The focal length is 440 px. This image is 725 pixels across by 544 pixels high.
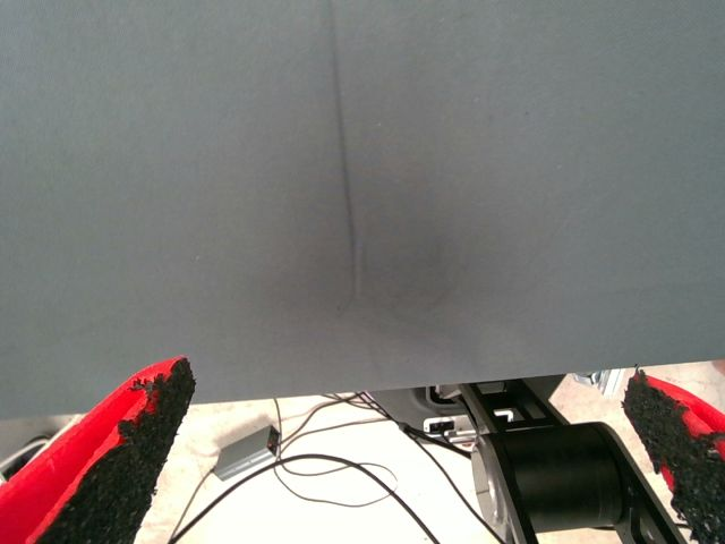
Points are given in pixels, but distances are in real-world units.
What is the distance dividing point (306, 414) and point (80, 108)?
4.445 ft

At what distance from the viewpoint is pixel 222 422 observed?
4.986 ft

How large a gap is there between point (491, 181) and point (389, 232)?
0.06m

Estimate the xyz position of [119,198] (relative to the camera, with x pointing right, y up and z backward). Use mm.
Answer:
(-133, 42, -234)

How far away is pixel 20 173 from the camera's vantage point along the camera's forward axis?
8.91 inches

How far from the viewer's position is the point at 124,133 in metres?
0.22

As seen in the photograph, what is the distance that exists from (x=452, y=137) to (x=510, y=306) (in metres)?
0.11

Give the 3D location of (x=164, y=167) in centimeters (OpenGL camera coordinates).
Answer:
(-10.6, 5.7, -22.8)

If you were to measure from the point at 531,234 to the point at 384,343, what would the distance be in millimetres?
111

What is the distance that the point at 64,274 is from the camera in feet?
0.82

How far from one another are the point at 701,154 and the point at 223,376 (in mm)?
310

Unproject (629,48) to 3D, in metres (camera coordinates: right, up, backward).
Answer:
(0.127, 0.112, -0.214)

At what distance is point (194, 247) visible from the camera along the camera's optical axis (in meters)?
0.25

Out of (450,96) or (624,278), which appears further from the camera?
(624,278)

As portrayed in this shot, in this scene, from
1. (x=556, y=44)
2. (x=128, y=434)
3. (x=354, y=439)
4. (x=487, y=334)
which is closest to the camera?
(x=128, y=434)

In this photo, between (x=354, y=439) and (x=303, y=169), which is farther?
(x=354, y=439)

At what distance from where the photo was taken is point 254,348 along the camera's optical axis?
27.8cm

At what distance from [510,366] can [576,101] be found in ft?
0.54

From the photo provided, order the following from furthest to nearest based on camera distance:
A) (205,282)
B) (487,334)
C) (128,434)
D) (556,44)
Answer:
1. (487,334)
2. (205,282)
3. (556,44)
4. (128,434)

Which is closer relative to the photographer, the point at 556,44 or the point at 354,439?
the point at 556,44

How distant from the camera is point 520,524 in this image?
480 millimetres

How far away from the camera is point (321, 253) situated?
0.25 metres

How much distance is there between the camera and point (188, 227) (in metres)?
0.24
